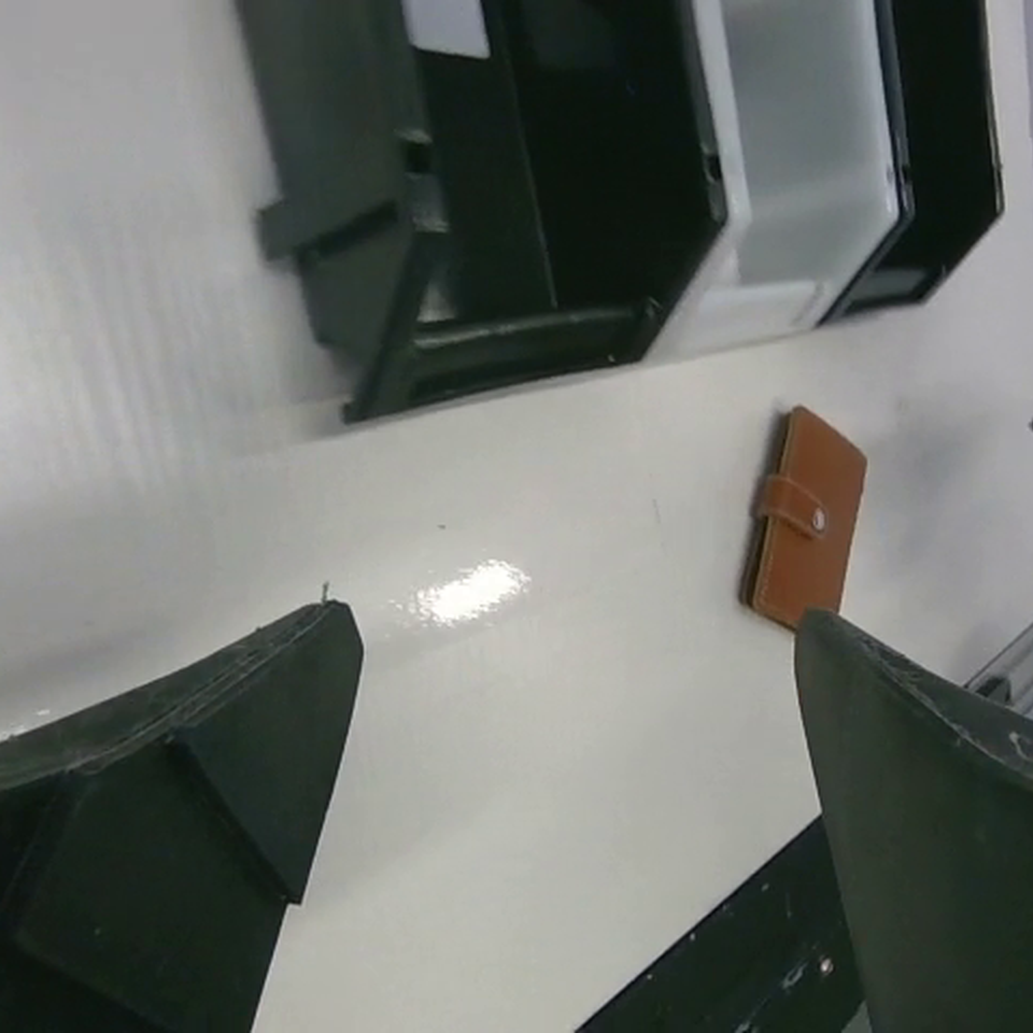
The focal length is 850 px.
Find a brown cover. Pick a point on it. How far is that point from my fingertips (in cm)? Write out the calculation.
Where the fingertips would meet: at (571, 615), depth ≈ 15.0 cm
Brown cover: at (810, 496), depth ≈ 41.6 cm
Forward = object depth - fingertip depth = 41.6 - 15.0 = 26.6 cm
Right of the fingertips ≈ 10.9 cm
Down from the fingertips ≈ -3.0 cm
Distance = √(forward² + right² + down²) = √(26.6² + 10.9² + (-3.0)²) = 28.9 cm
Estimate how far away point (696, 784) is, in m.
0.386
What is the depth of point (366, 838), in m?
0.271
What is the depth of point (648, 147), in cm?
26.9
